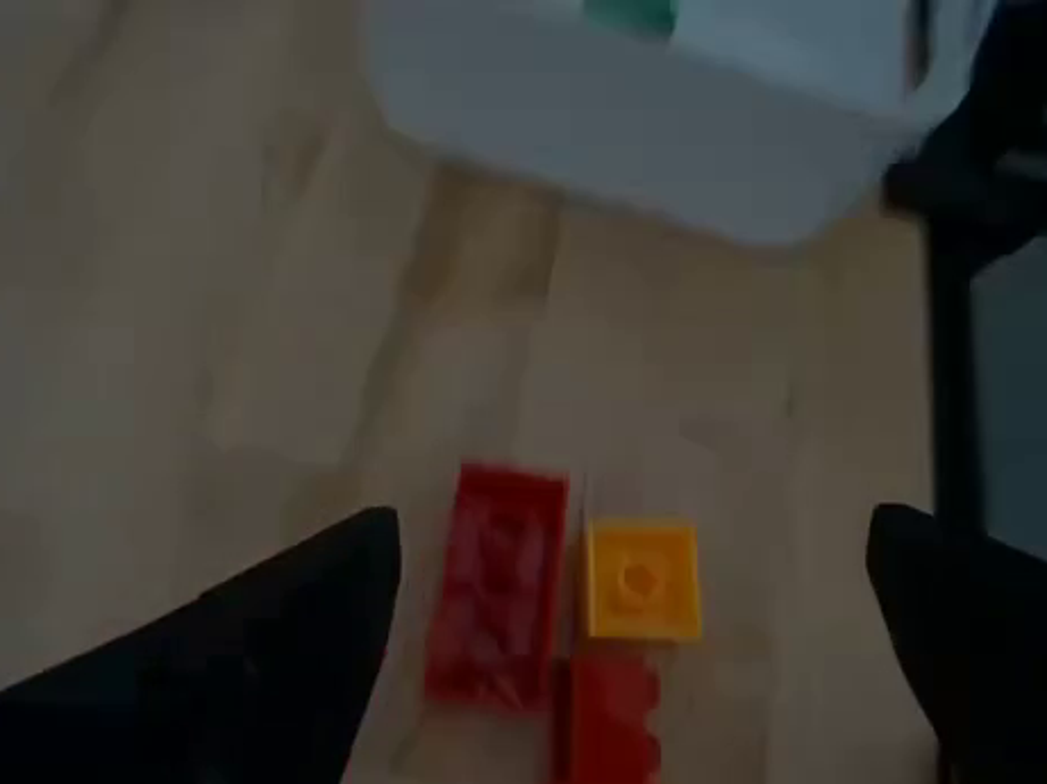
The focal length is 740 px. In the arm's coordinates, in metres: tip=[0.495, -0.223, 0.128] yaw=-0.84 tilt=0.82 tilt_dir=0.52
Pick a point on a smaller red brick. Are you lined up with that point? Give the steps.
Smaller red brick: pixel (616, 726)
Spot straight below the gripper: (536, 645)
Offset right in the picture ~ 0.020 m
Offset up in the picture ~ -0.020 m
Picture right, in the arm's axes = (cos(yaw), sin(yaw)) = (cos(-0.84), sin(-0.84)) = (0.667, -0.745)
Picture up, in the arm's axes = (-sin(yaw), cos(yaw)) = (0.745, 0.667)
Move = offset right * picture right + offset up * picture up = 0.020 * (0.667, -0.745) + (-0.020) * (0.745, 0.667) = (-0.002, -0.028) m
Target = tip + move = (0.495, -0.223) + (-0.002, -0.028) = (0.493, -0.251) m
Length of the move = sqrt((-0.002)**2 + (-0.028)**2) = 0.028 m
Lined up (within 0.02 m)? 0.028 >= 0.02, so no
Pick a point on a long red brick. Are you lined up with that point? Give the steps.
Long red brick: pixel (498, 582)
Spot straight below the gripper: (536, 645)
Offset right in the picture ~ -0.010 m
Offset up in the picture ~ 0.016 m
Picture right, in the arm's axes = (cos(yaw), sin(yaw)) = (cos(-0.84), sin(-0.84)) = (0.667, -0.745)
Picture up, in the arm's axes = (-sin(yaw), cos(yaw)) = (0.745, 0.667)
Move = offset right * picture right + offset up * picture up = -0.010 * (0.667, -0.745) + 0.016 * (0.745, 0.667) = (0.005, 0.018) m
Target = tip + move = (0.495, -0.223) + (0.005, 0.018) = (0.500, -0.205) m
Length of the move = sqrt(0.005**2 + 0.018**2) = 0.019 m
Lined up (within 0.02 m)? 0.019 < 0.02, so yes
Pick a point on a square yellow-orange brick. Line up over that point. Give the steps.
Square yellow-orange brick: pixel (643, 578)
Spot straight below the gripper: (536, 645)
Offset right in the picture ~ 0.030 m
Offset up in the picture ~ 0.019 m
Picture right, in the arm's axes = (cos(yaw), sin(yaw)) = (cos(-0.84), sin(-0.84)) = (0.667, -0.745)
Picture up, in the arm's axes = (-sin(yaw), cos(yaw)) = (0.745, 0.667)
Move = offset right * picture right + offset up * picture up = 0.030 * (0.667, -0.745) + 0.019 * (0.745, 0.667) = (0.034, -0.010) m
Target = tip + move = (0.495, -0.223) + (0.034, -0.010) = (0.529, -0.233) m
Length of the move = sqrt(0.034**2 + (-0.010)**2) = 0.035 m
Lined up before the move (within 0.02 m)? 0.035 >= 0.02, so no
